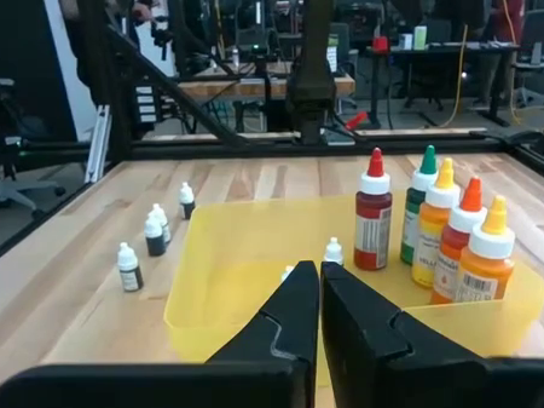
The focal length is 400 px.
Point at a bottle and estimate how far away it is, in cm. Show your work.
Pixel: (374, 195)
Edge pixels: (372, 269), (375, 148)
Span in the image = √((375 − 372)² + (269 − 148)²) = 121 px
Actual span ≈ 11.9 cm
Distance = focal length × actual span / span in the image = 400 × 11.9 / 121 = 39.3 cm
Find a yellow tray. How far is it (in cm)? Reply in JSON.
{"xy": [249, 237], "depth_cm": 40.9}
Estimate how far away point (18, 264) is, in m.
0.430
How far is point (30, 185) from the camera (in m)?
2.703
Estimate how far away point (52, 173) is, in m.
3.065
